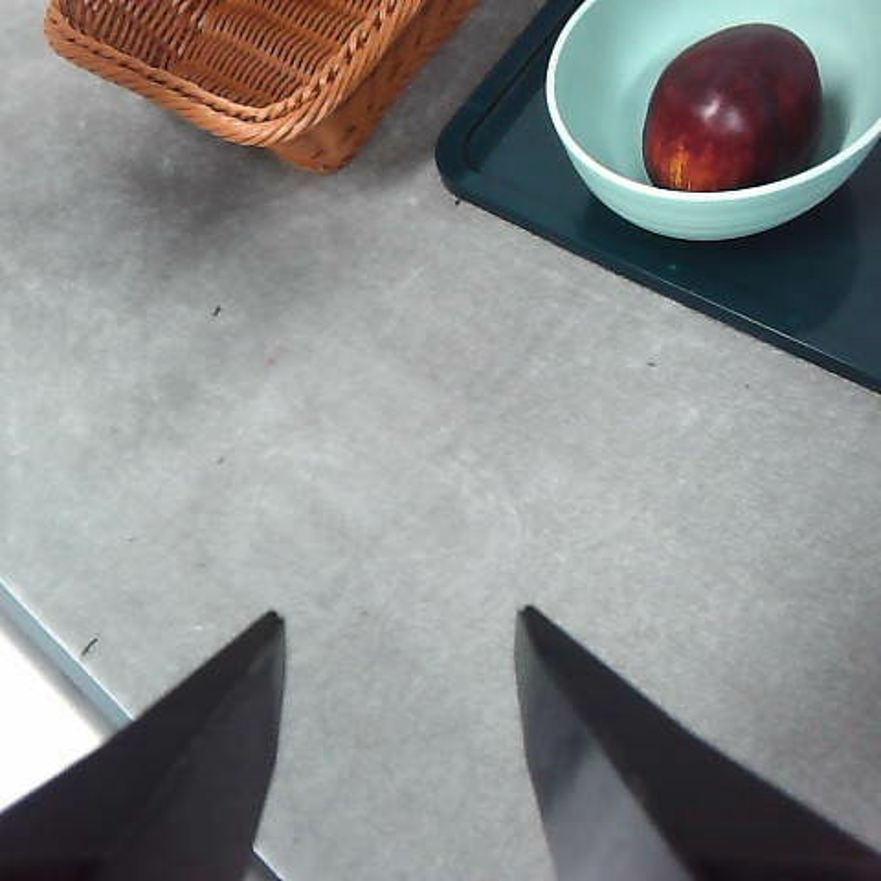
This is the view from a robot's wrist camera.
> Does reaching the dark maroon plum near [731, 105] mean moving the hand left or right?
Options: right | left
right
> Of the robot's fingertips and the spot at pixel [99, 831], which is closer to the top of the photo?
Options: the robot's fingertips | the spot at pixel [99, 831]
the robot's fingertips
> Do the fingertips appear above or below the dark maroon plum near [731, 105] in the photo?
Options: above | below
below
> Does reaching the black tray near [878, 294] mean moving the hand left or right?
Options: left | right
right
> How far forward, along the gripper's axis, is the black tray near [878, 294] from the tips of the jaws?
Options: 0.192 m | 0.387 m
0.192 m
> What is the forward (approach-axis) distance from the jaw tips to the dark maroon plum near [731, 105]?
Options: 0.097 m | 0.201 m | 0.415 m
0.201 m
